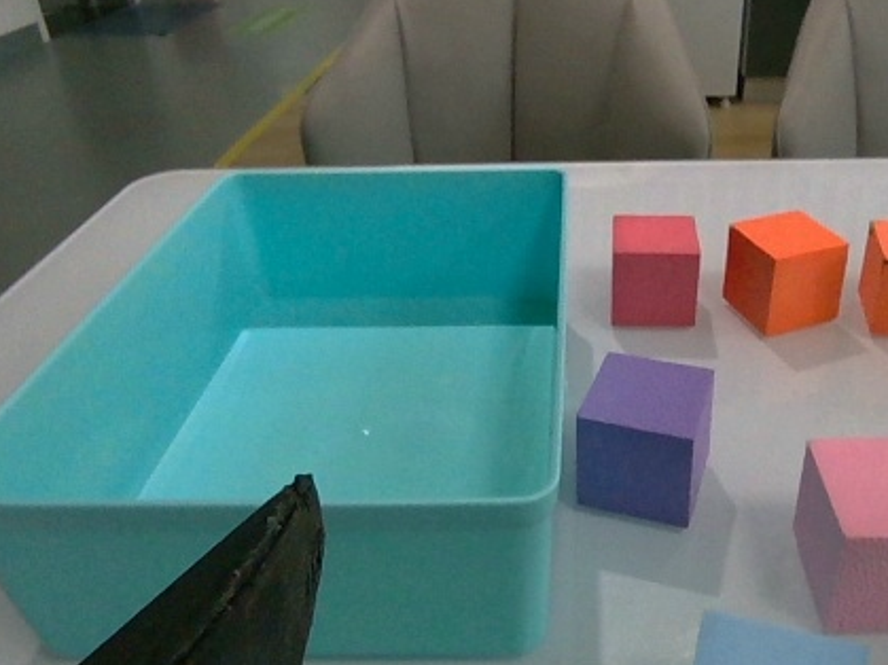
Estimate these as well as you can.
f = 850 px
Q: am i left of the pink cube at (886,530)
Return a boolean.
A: True
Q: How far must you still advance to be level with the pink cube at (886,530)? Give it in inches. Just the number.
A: 6.8
